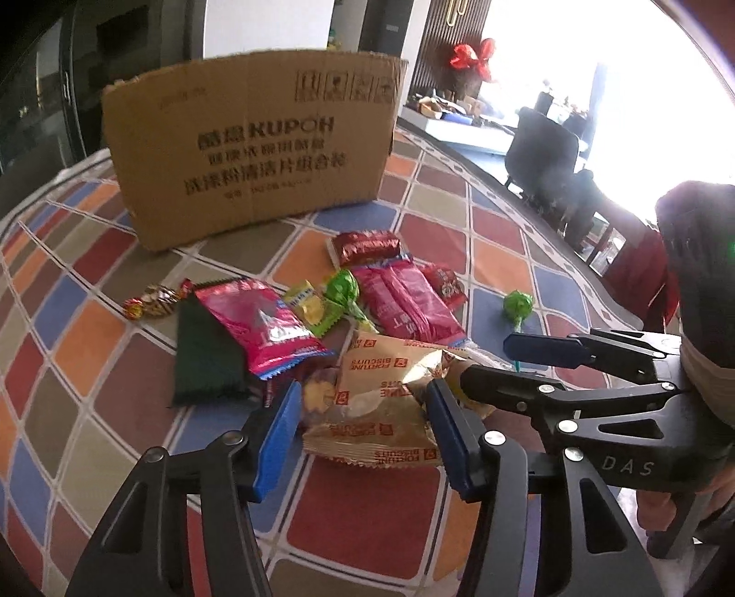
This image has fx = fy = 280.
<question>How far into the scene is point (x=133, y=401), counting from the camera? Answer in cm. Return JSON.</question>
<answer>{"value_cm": 12.6}</answer>
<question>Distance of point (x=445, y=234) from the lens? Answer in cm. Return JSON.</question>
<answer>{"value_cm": 26.4}</answer>
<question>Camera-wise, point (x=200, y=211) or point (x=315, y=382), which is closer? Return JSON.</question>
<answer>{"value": "point (x=315, y=382)"}</answer>
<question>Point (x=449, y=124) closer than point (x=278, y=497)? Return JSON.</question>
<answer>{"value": false}</answer>
